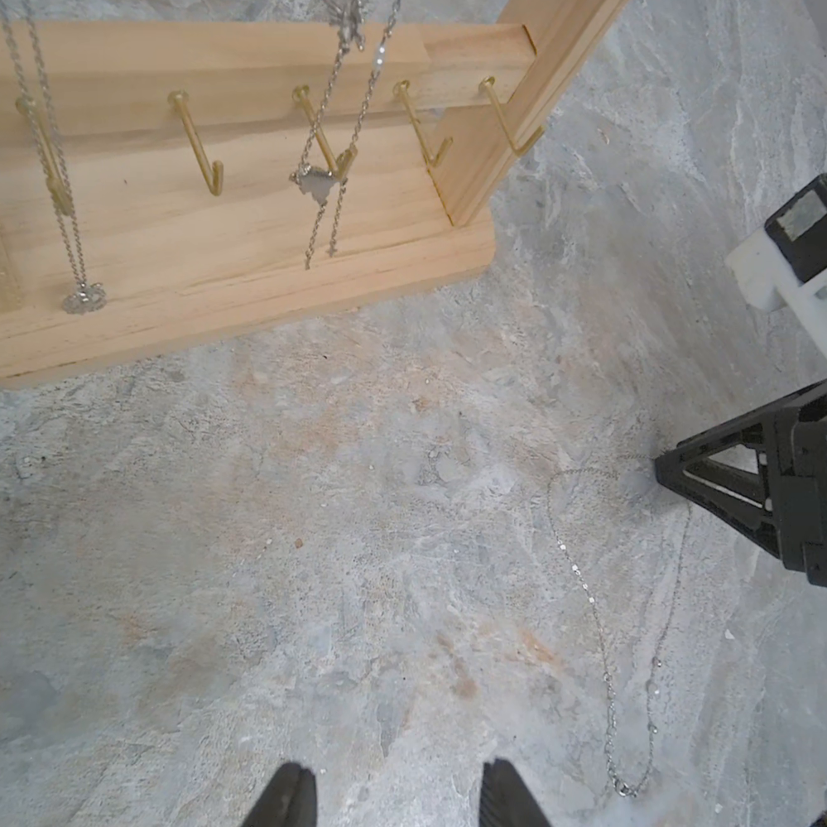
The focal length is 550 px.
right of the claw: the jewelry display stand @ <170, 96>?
no
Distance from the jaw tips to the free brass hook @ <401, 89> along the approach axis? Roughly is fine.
I'd say 17 cm.
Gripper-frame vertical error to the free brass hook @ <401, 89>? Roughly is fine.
The gripper should go 11 cm up.
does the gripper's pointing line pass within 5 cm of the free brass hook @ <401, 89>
no
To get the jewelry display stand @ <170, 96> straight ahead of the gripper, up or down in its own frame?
Move the gripper up.
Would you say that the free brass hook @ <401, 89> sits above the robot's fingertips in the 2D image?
Yes.
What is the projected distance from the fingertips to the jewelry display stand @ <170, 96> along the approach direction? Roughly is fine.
13 cm.
